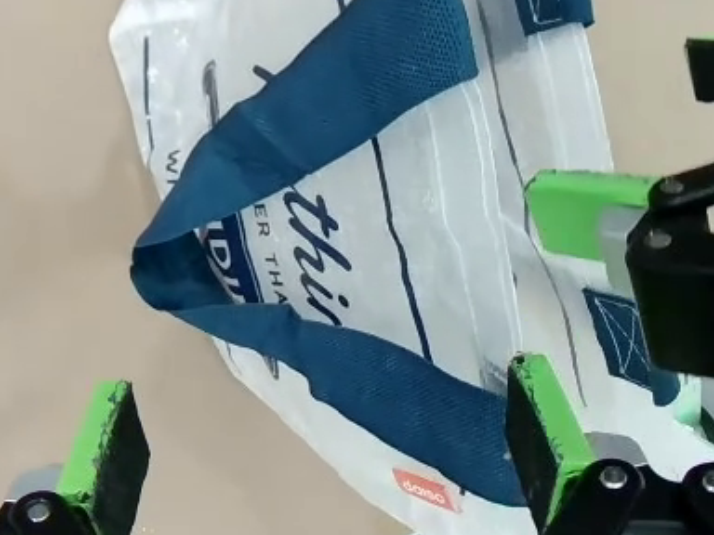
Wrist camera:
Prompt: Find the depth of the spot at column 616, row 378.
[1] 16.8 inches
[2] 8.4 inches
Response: 2

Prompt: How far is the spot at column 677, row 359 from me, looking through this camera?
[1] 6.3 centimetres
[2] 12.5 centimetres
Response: 2

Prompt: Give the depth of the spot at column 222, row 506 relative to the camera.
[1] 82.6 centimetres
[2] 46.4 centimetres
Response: 2

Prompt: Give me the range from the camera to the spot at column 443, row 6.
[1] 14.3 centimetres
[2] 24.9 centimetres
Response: 1

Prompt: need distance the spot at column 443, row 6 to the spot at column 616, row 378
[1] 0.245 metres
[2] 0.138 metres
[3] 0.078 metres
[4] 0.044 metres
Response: 2

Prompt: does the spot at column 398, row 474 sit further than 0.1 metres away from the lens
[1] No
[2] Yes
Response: 2

